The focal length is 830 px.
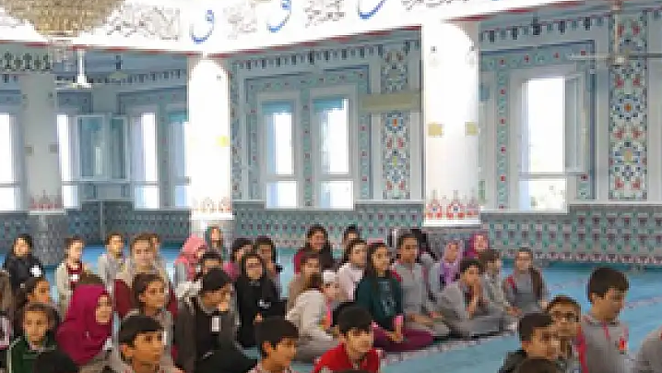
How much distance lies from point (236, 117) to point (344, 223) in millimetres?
2270

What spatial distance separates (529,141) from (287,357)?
6.58m

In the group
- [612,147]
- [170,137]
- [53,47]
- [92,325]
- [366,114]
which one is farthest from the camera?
[170,137]

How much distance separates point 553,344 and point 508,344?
255 cm

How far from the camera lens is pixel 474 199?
21.7ft

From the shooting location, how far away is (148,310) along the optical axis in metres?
4.00

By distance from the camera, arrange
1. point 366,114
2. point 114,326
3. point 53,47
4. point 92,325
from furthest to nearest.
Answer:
point 366,114, point 114,326, point 53,47, point 92,325

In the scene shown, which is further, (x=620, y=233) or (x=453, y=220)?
(x=620, y=233)

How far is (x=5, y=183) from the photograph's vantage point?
471 inches

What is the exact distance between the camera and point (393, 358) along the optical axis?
16.9 feet

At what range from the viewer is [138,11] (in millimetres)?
7385

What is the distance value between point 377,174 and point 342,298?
15.7 feet

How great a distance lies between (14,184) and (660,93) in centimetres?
880

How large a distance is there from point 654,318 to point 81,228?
931cm

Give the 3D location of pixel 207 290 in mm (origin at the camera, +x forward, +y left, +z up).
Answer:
(4307, 641, -540)

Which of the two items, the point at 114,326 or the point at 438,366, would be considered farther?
the point at 114,326

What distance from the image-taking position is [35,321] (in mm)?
3366

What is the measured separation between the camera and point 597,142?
27.6 ft

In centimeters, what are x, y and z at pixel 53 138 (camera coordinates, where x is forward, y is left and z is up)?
(1026, 350, 60)

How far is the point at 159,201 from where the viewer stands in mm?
12393

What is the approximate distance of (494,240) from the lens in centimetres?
912

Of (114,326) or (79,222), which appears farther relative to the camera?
(79,222)

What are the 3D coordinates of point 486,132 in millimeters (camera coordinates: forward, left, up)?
(9125, -1678, 587)
